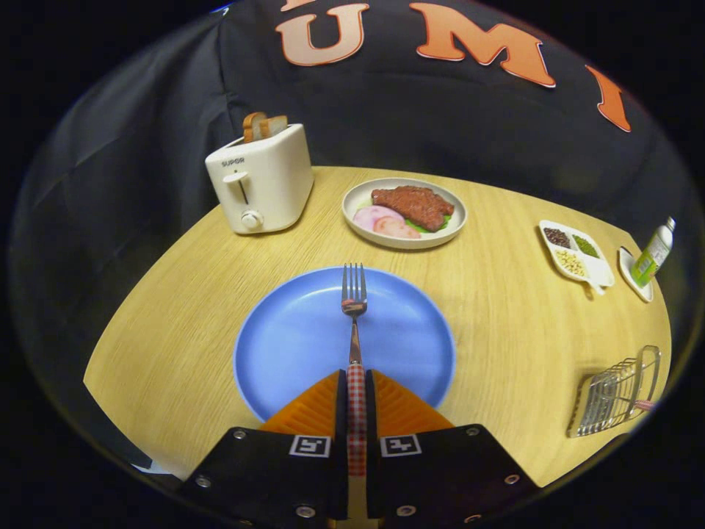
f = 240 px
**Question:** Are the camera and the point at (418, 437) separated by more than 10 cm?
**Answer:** no

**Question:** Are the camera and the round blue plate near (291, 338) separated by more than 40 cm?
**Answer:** no

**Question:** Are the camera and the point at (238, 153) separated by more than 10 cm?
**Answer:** yes

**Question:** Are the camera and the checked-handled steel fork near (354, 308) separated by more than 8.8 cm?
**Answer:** yes

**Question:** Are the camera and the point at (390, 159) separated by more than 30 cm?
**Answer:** yes

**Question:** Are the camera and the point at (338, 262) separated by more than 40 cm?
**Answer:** no

